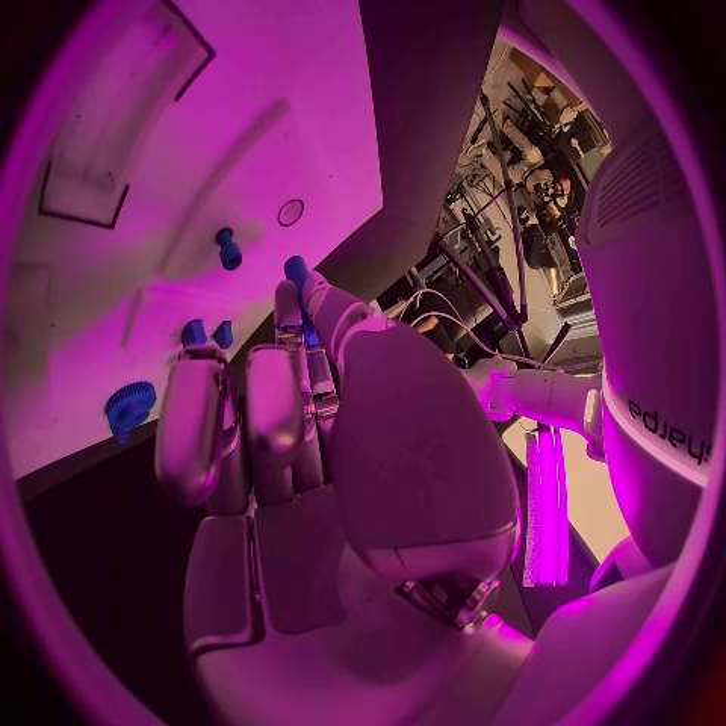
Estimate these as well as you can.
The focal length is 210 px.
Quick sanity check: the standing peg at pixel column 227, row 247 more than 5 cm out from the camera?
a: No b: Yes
b: Yes
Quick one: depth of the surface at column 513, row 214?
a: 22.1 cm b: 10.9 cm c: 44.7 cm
c: 44.7 cm
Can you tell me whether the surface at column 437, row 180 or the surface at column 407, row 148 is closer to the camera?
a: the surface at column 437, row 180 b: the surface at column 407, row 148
b: the surface at column 407, row 148
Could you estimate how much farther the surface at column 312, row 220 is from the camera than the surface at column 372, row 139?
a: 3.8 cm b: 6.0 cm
a: 3.8 cm
